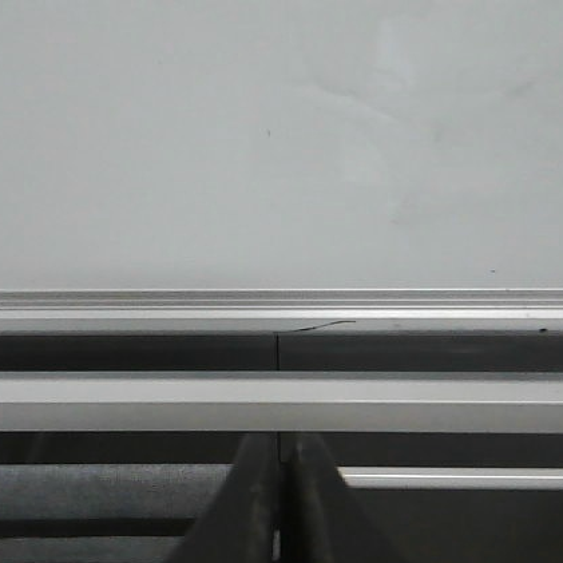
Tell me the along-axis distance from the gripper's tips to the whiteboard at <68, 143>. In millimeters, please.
Approximately 135 millimeters.
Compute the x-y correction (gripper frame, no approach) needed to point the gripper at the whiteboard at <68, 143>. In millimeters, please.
Left 71 millimeters; up 40 millimeters.
